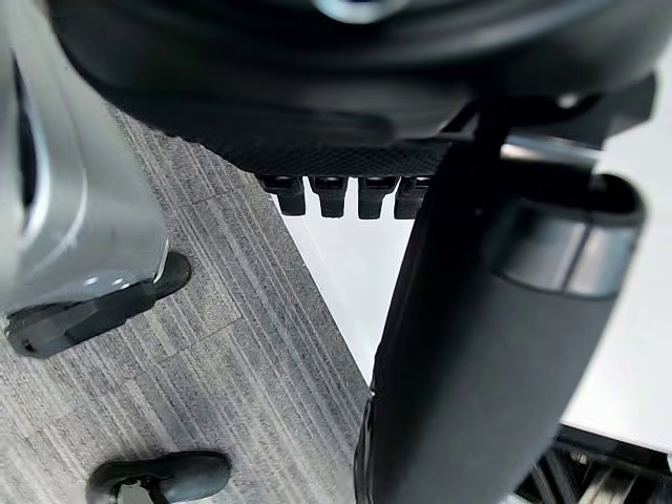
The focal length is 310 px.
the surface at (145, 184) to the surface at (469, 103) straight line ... 0.223m
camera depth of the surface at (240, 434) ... 0.543m
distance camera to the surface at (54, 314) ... 0.212m
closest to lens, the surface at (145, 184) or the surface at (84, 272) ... the surface at (84, 272)
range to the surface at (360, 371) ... 0.652m
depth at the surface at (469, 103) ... 0.047m
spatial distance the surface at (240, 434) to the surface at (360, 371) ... 0.248m
